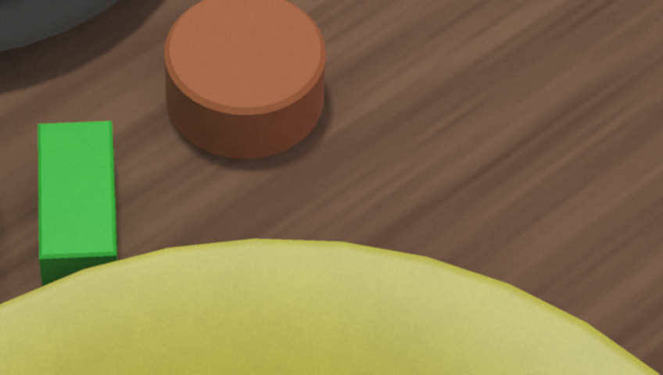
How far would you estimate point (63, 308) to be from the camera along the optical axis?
0.626m

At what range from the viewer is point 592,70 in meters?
0.709

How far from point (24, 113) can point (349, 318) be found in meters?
0.121

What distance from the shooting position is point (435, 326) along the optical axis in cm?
63.1

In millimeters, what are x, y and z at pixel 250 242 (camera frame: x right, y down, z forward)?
(-21, 14, 638)

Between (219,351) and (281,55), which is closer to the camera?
(219,351)

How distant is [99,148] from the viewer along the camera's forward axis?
661 millimetres

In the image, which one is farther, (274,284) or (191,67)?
(191,67)

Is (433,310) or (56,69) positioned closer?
(433,310)

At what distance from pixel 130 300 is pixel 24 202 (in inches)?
2.37

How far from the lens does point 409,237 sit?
67.1 cm

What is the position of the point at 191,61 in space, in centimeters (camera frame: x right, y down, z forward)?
(-3.8, -3.5, 67.7)

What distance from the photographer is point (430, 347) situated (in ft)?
2.066

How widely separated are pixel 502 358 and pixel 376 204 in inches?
2.81

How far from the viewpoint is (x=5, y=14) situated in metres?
0.699

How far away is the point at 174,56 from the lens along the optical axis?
2.225 feet

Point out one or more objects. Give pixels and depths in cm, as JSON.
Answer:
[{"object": "cylinder", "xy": [245, 76], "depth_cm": 67.5}]

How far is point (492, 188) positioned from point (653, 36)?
75 millimetres
